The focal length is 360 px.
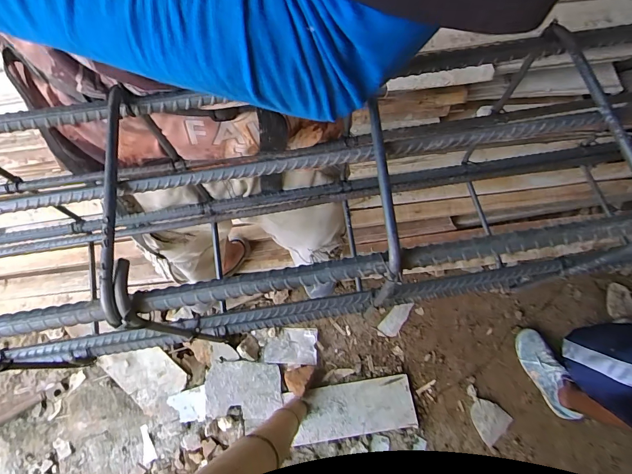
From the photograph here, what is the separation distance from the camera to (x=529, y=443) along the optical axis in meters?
1.147

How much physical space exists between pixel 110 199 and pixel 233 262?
35.92 inches

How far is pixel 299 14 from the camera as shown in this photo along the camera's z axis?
0.153 m

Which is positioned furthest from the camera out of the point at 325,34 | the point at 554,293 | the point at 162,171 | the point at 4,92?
the point at 554,293

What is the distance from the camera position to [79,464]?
1.092 metres

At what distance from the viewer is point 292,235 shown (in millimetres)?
561

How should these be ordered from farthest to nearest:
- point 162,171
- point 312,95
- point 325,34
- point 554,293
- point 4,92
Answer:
point 554,293 > point 4,92 > point 162,171 > point 312,95 > point 325,34

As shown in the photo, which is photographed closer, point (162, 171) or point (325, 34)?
point (325, 34)

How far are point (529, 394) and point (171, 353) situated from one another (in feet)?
3.859

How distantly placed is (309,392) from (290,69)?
3.874 feet

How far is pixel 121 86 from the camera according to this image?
25.5 cm

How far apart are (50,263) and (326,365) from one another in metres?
0.979

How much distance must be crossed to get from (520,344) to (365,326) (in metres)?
0.515

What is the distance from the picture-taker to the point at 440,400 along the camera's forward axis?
1.192 m

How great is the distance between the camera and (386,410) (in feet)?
3.773

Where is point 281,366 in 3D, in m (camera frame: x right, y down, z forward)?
(-0.114, 0.428, 1.207)

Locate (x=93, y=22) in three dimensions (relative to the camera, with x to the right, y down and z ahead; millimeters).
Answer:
(-93, -89, 152)

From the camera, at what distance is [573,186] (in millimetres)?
1268

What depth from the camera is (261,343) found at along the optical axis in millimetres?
1232

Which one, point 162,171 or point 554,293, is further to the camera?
point 554,293

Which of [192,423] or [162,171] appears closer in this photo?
[162,171]

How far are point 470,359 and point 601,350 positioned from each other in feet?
1.679

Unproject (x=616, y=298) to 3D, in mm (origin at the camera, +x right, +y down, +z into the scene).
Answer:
(1063, 218, 1289)
